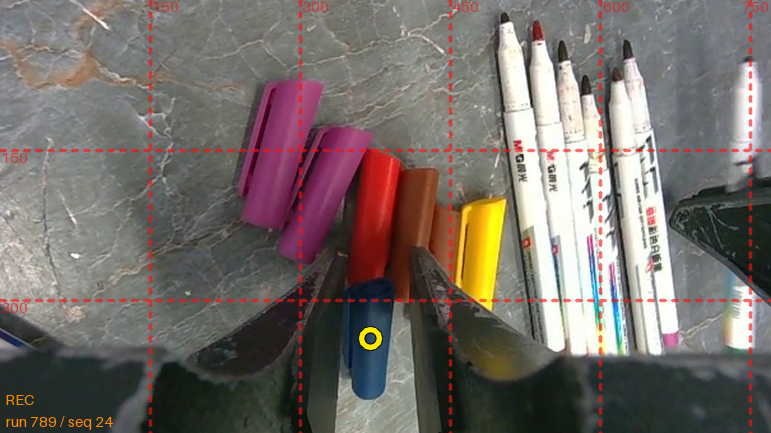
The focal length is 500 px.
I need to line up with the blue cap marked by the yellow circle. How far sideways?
left: 0.2 centimetres
